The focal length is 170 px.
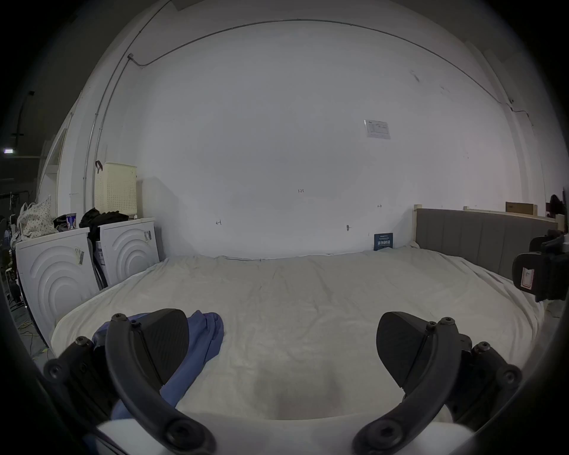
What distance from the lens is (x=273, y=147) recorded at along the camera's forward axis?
3.795 feet

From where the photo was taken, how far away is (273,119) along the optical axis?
3.694ft

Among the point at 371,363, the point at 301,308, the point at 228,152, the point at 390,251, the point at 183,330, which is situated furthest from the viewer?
the point at 228,152

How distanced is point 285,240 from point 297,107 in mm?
1041

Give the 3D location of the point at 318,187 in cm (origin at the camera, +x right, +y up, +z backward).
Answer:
(24.2, 29.2, -117.7)

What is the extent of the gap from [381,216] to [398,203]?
18.8 centimetres

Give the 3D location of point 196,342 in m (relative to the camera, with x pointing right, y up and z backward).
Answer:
(-0.228, -0.296, -0.332)

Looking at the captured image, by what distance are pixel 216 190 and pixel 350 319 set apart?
1207 mm

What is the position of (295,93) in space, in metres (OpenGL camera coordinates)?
(0.090, 1.093, -1.084)

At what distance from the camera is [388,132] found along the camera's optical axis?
1.084 metres

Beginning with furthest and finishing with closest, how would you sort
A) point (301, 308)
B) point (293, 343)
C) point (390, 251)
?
1. point (390, 251)
2. point (301, 308)
3. point (293, 343)

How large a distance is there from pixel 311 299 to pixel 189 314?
0.438 meters

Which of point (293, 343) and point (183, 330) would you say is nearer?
point (183, 330)

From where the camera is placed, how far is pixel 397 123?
1.062 m

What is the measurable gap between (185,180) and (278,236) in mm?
915

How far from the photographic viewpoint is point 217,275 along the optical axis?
2.724 ft

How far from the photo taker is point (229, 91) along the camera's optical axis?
109.9 centimetres

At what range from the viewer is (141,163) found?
1225 millimetres

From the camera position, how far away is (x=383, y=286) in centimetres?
60.2

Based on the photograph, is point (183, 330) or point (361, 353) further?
point (361, 353)

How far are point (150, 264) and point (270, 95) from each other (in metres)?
1.685

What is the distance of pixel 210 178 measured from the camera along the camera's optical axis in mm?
1208

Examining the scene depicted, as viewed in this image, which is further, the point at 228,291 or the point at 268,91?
the point at 268,91
